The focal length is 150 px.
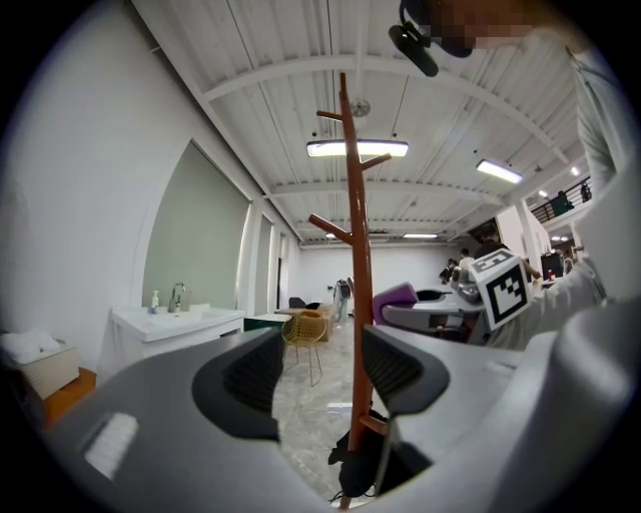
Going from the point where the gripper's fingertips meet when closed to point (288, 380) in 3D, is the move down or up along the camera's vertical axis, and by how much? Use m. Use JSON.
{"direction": "down", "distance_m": 1.308}

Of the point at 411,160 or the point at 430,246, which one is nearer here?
the point at 411,160

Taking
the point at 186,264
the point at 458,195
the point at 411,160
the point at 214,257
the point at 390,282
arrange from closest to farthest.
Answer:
the point at 186,264 → the point at 214,257 → the point at 411,160 → the point at 458,195 → the point at 390,282

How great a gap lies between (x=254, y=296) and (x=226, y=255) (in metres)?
0.93

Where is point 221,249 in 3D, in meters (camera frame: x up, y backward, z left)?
(0.064, -1.792, 1.335)

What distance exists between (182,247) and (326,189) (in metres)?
2.19

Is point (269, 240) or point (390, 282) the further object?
point (390, 282)

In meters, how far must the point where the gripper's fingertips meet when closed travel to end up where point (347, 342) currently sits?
2.94

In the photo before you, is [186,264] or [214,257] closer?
[186,264]

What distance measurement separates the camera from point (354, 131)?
323 mm

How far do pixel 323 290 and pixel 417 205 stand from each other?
3.34 m

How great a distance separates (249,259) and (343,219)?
8.387ft

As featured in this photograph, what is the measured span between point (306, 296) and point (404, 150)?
13.377ft

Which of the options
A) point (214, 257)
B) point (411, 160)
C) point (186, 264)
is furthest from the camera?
point (411, 160)

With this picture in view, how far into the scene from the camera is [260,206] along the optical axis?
2537 millimetres

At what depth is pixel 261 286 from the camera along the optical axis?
2765 millimetres

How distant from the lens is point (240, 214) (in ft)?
7.25

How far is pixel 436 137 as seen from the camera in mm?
1375

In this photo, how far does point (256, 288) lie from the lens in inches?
101.42

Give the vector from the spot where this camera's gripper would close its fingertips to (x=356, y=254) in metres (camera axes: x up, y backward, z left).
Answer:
(0.053, -0.148, -0.051)

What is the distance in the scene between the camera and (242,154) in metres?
1.59

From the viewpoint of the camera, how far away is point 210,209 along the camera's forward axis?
155.6cm

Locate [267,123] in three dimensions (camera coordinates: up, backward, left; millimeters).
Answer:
(1528, -1371, 631)

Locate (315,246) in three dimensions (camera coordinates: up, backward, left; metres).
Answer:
(0.234, -4.451, 0.184)

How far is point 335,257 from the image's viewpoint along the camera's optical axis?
4.52 m

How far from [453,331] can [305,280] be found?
4.41m

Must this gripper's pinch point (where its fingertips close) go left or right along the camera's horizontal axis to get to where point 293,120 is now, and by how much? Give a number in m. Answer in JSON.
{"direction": "left", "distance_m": 0.329}
